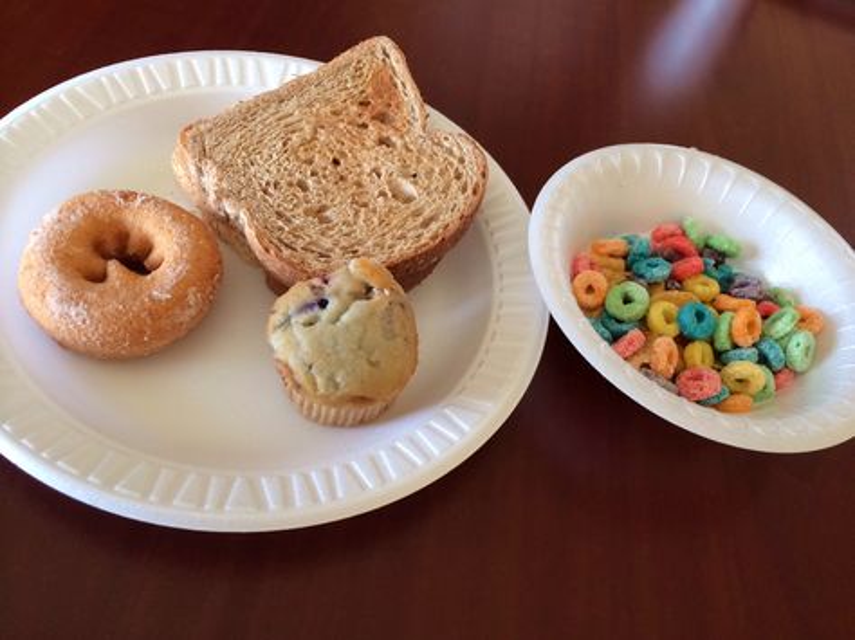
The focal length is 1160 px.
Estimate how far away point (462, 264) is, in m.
0.490
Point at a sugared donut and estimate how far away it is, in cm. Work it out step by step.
Position in the image: (119, 273)
Edge pixels: (18, 282), (220, 265)
Size in pixels = sqrt((220 - 18)^2 + (282 - 265)^2) = 203 px
Physical size ≈ 7.4 cm
Depth = focal length * physical size / size in pixels = 1160 * 7.4 / 203 = 42.3 cm
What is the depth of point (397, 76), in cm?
50.8
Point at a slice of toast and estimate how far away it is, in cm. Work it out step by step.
Position in the image: (336, 170)
Edge pixels: (174, 170), (484, 173)
Size in pixels = sqrt((484 - 174)^2 + (173 - 170)^2) = 310 px
Physical size ≈ 12.7 cm
Depth = focal length * physical size / size in pixels = 1160 * 12.7 / 310 = 47.5 cm
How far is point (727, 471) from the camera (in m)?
0.436
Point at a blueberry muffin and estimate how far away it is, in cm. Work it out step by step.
Position in the image: (345, 343)
Edge pixels: (327, 422), (363, 258)
Size in pixels = sqrt((363 - 327)^2 + (422 - 258)^2) = 168 px
Physical size ≈ 6.0 cm
Depth = focal length * physical size / size in pixels = 1160 * 6.0 / 168 = 41.4 cm
